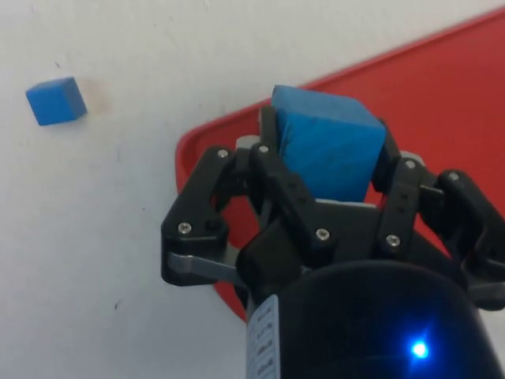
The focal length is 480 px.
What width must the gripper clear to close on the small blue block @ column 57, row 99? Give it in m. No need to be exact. Approx. 0.04 meters
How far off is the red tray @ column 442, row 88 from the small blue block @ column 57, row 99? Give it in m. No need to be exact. Approx. 0.30 meters
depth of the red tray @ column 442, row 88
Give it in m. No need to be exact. Approx. 0.39 meters
